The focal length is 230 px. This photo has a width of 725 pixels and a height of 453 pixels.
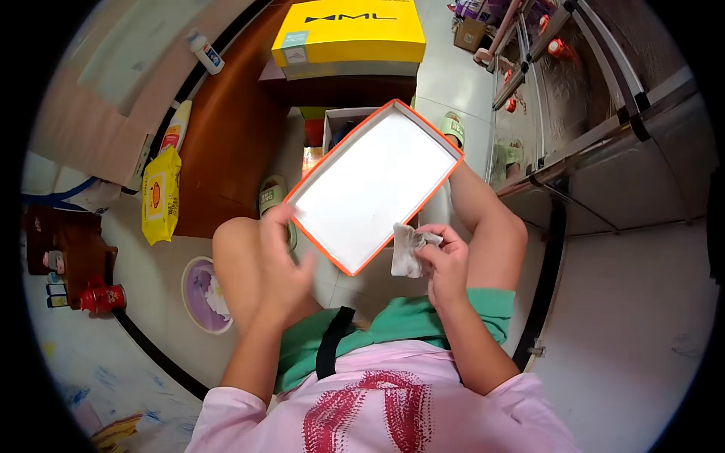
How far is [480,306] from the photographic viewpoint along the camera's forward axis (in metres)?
0.359

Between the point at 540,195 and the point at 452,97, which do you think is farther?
the point at 452,97

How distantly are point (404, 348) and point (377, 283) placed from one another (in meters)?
0.433

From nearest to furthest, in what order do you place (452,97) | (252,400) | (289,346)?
(252,400)
(289,346)
(452,97)

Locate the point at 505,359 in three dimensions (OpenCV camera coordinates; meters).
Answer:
(0.192, 0.193, 0.258)

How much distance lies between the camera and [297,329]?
0.345 m

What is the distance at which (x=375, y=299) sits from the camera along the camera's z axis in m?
0.758

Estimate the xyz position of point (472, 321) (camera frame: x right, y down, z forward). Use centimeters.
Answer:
(13.0, 12.5, 26.8)

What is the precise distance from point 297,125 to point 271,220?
0.708m

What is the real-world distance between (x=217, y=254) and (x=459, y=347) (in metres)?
0.395

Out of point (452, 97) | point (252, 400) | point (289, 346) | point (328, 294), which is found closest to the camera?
point (252, 400)

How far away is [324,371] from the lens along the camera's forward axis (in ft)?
0.988

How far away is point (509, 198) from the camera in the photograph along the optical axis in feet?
2.787

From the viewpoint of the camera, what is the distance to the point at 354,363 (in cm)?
30.4

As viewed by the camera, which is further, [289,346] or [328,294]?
[328,294]

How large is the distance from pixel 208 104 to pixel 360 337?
1.864 ft

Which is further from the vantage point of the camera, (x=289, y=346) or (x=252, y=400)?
(x=289, y=346)

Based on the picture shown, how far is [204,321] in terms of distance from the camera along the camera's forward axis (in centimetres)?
50.9

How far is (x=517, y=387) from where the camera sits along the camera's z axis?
20.9 centimetres

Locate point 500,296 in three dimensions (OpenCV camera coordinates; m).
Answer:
(0.237, 0.130, 0.374)

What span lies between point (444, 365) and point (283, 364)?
0.257 metres

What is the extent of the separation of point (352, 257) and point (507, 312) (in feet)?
1.067

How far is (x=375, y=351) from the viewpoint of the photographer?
0.321 m
